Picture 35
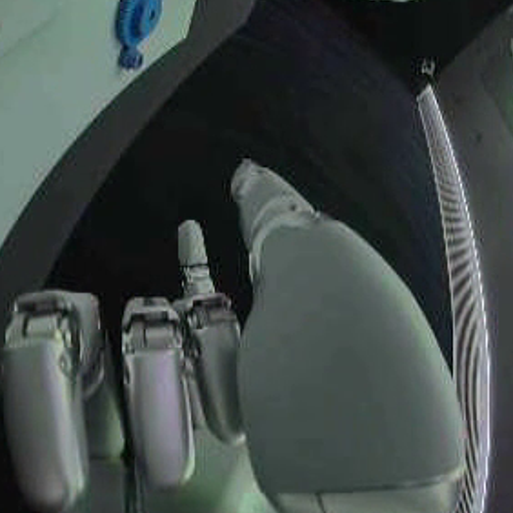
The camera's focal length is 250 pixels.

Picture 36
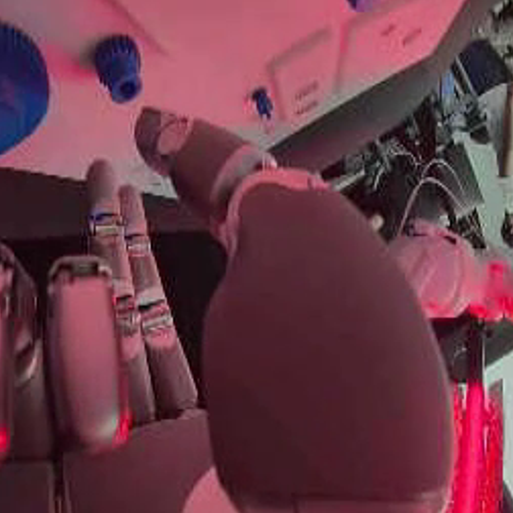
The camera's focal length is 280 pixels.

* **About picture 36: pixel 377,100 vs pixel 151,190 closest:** Pixel 151,190.
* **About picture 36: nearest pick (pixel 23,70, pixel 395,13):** Pixel 23,70.
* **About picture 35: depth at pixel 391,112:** 1569 mm.
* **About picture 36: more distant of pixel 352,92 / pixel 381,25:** Pixel 352,92.
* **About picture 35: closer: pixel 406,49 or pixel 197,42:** Pixel 197,42.
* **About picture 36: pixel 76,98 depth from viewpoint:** 117 mm.
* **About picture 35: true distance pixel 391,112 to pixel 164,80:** 1800 mm.
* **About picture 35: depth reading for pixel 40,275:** 226 mm.
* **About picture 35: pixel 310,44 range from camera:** 1360 mm.
